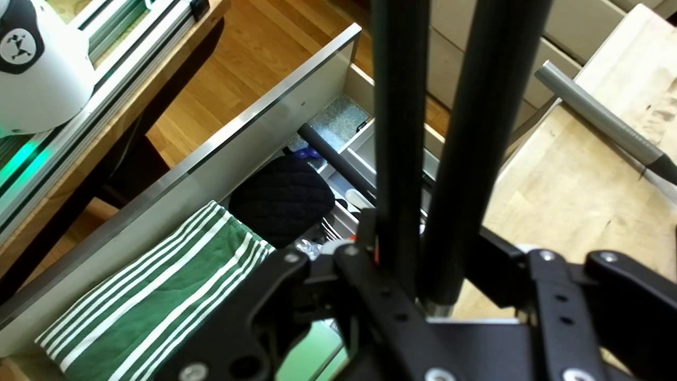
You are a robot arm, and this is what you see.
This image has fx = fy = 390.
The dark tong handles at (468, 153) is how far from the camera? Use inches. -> 4.4
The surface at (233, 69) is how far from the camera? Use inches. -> 59.3
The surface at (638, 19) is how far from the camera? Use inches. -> 20.8
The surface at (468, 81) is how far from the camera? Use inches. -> 4.1
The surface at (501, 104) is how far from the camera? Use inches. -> 4.0
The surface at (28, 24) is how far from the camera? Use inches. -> 15.9
